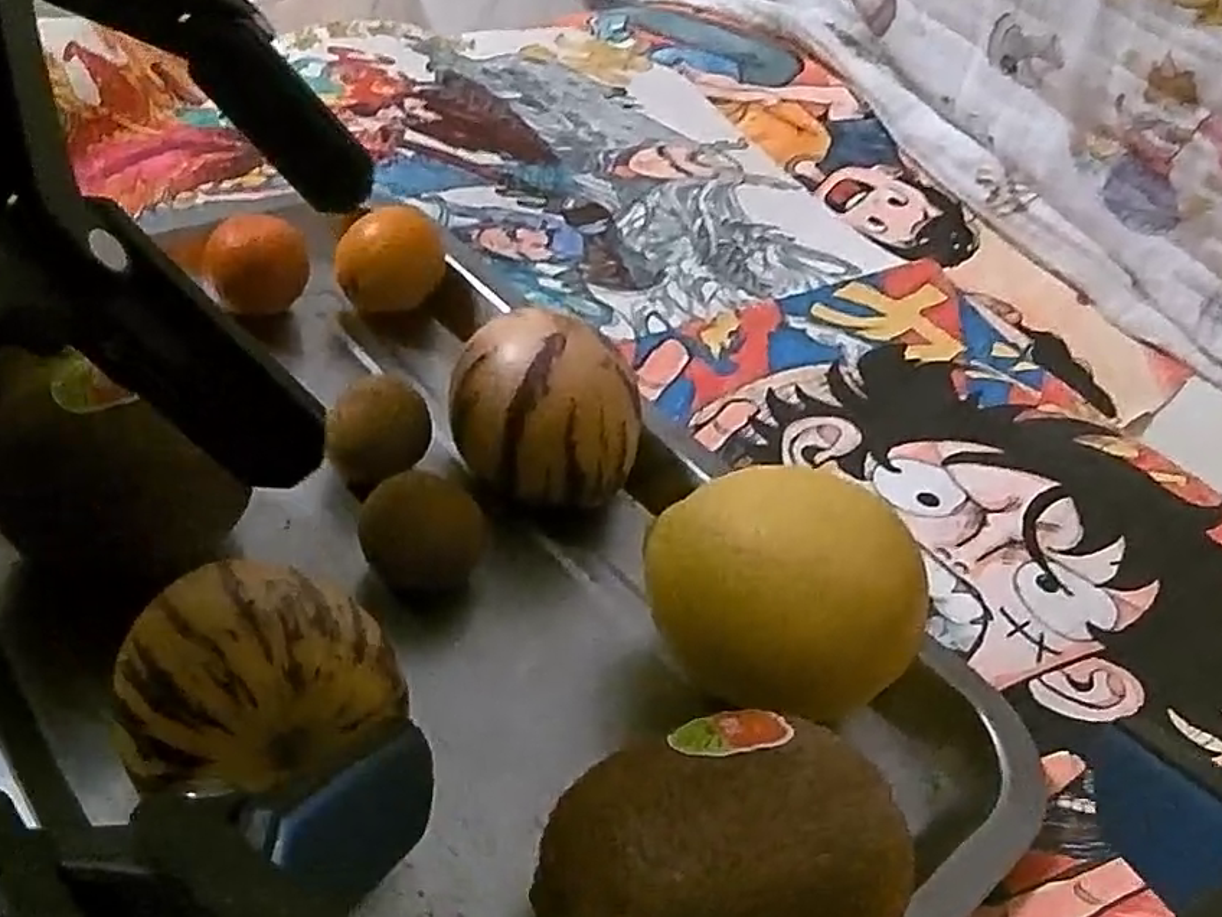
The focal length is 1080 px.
If this photo were flipped upside down, would the striped melon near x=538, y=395 appear above the yellow lemon?
a) yes
b) no
=> b) no
From the camera's view, does putting your hand on the right side of the yellow lemon and pushing move the yellow lemon toward the striped melon?
a) yes
b) no
=> a) yes
If the striped melon started tipping sideways toward the yellow lemon, which side of the striped melon, left or right as the camera sees it, would need a brace?
a) left
b) right
=> b) right
